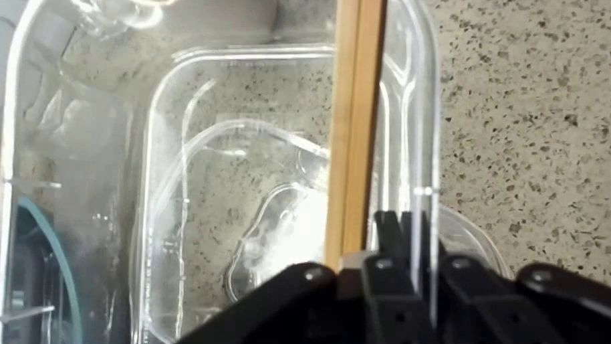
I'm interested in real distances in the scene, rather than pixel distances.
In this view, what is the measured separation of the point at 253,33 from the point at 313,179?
0.387 ft

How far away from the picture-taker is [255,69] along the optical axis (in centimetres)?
37.6

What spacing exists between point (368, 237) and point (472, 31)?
0.758ft

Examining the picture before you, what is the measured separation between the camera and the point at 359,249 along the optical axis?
0.473ft

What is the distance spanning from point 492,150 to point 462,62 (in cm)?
6.4

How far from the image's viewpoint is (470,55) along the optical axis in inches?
12.76

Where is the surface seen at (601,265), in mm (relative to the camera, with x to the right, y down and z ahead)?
(163, 51, 265)

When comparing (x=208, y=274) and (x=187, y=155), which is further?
(x=187, y=155)

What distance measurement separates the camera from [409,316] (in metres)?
0.096

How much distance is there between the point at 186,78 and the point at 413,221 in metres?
0.274

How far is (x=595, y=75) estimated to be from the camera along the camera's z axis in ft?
0.965

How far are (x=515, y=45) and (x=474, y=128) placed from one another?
2.35 inches

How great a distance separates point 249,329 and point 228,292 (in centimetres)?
24.2

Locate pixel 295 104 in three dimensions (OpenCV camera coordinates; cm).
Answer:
(-0.7, -4.8, 35.6)

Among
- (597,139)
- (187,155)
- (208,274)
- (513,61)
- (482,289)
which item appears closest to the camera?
(482,289)

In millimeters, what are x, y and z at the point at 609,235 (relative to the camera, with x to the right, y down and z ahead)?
(168, 36, 268)

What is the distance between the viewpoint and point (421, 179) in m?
0.138

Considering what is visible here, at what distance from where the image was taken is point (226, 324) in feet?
0.331

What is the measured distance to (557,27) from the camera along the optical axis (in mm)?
310

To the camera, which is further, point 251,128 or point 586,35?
point 251,128

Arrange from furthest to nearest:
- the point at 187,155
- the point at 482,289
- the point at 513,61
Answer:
the point at 187,155
the point at 513,61
the point at 482,289

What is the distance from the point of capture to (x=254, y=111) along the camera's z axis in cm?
36.6
